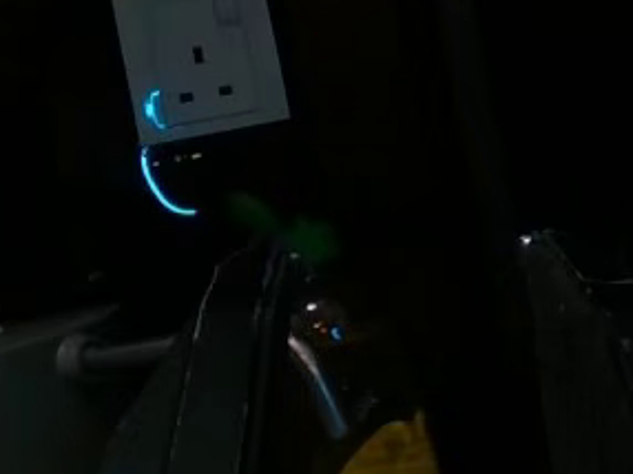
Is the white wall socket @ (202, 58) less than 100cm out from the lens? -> yes
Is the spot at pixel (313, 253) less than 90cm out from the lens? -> yes
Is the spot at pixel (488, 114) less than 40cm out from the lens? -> no
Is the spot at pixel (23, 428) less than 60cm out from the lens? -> yes
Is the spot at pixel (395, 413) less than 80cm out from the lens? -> yes
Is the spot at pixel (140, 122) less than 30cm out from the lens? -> no
